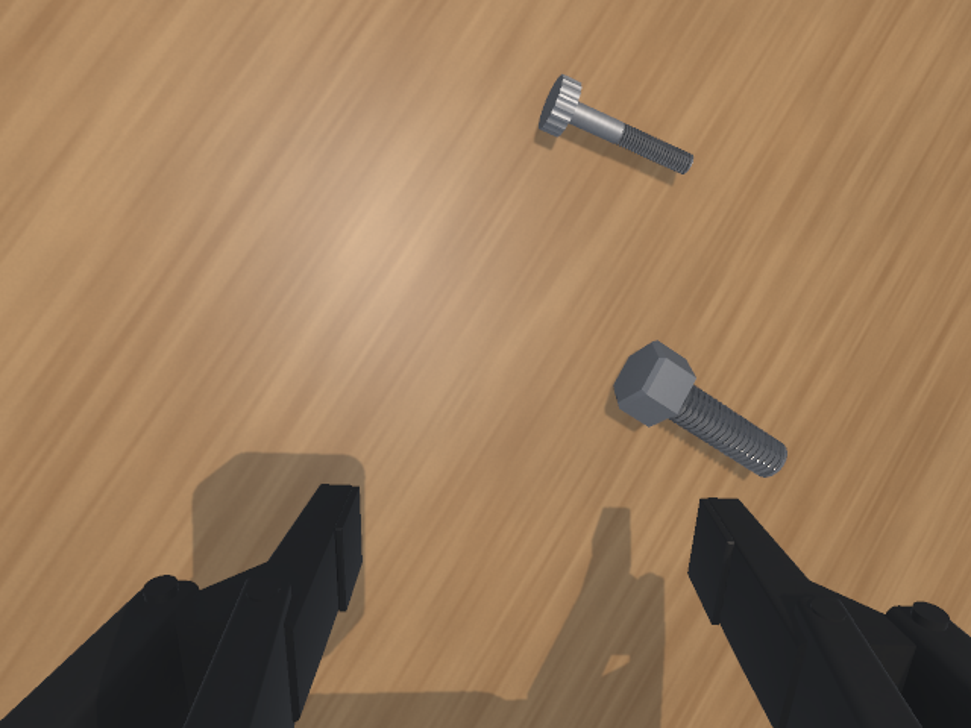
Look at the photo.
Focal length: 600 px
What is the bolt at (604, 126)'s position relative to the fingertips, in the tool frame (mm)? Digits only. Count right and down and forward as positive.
[+22, -82, +61]

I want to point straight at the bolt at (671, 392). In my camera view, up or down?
up

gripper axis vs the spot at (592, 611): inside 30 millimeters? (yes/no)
No

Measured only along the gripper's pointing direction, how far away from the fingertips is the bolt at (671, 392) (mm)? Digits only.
36

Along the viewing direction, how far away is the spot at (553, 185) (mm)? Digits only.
165

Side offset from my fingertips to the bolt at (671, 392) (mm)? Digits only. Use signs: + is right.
+39

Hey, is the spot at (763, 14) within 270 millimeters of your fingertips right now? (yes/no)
Yes

